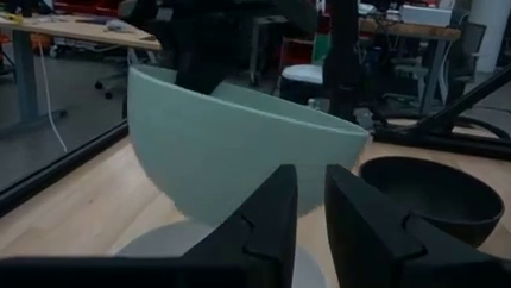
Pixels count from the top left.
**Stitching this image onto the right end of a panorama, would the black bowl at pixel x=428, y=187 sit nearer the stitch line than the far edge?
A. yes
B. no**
B

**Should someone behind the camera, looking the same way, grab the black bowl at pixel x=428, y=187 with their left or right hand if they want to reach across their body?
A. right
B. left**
B

